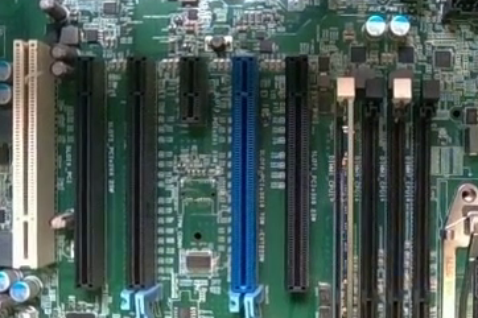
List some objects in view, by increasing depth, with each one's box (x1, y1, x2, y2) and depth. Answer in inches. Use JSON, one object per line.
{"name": "white expansion slot", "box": [11, 40, 55, 269], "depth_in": 7.6}
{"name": "cylindrical capacitor", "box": [363, 15, 387, 40], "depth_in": 7.8}
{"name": "cylindrical capacitor", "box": [9, 276, 42, 303], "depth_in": 7.9}
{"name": "black expansion slot", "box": [127, 57, 157, 289], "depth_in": 7.9}
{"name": "black expansion slot", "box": [285, 55, 312, 293], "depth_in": 7.9}
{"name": "black expansion slot", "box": [73, 58, 107, 290], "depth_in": 7.9}

